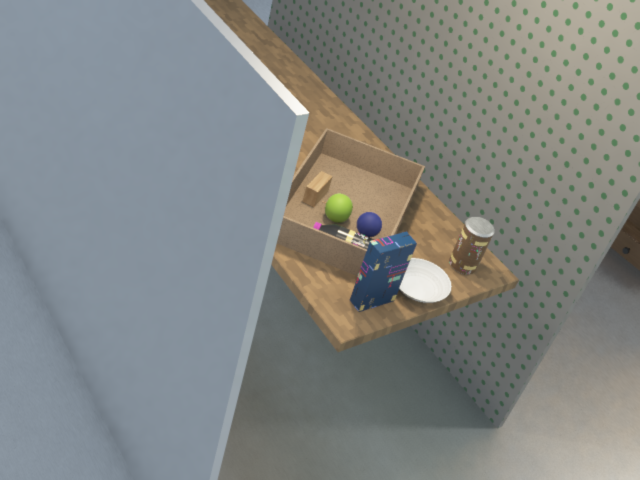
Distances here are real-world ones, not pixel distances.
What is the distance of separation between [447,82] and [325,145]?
1.618 ft

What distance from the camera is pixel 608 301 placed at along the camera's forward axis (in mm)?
3098

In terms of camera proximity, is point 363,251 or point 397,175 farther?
point 397,175

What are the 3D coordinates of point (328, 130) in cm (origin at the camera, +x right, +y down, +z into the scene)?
(2.1, -26.9, 206.4)

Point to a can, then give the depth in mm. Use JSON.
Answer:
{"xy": [471, 245], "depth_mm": 1828}

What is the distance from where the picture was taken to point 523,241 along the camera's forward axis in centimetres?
227.0

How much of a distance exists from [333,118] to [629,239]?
1567 millimetres

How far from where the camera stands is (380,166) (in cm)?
207.5

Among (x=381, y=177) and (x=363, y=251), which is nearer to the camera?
(x=363, y=251)

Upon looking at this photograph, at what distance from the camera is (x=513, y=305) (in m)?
2.356

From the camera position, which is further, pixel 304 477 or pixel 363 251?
pixel 304 477

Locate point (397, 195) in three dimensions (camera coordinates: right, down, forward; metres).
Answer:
(0.189, -0.109, 2.048)

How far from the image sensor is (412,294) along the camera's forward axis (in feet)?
5.884

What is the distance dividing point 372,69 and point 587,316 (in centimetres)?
119.3

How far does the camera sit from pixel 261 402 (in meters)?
2.412

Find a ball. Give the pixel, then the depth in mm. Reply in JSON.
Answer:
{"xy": [369, 224], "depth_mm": 1819}

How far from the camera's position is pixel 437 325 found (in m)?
2.658

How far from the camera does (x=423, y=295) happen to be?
5.902ft

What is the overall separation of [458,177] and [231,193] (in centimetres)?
121.6
